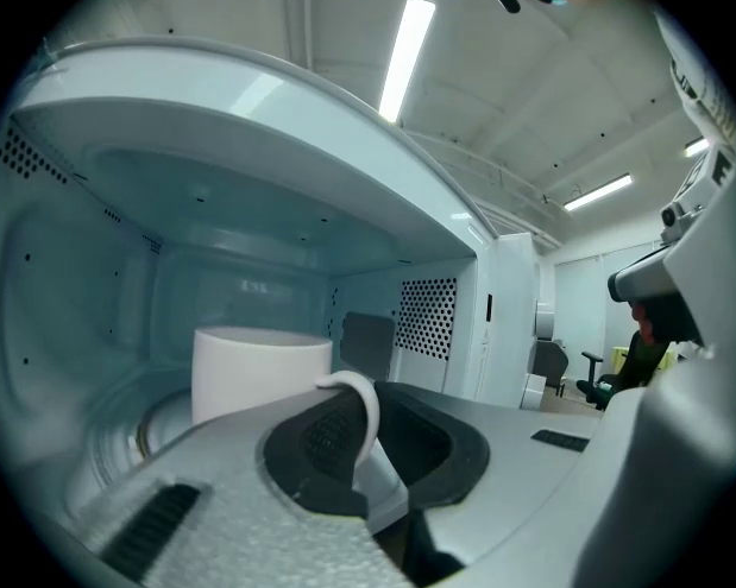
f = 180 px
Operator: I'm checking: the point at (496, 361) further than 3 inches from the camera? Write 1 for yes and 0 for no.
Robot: 1
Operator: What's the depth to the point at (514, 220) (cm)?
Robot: About 237.0 centimetres.
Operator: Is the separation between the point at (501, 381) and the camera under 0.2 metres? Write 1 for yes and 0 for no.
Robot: 1
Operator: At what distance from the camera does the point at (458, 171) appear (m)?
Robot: About 2.367 metres.
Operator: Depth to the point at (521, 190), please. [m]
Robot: About 2.454 metres.
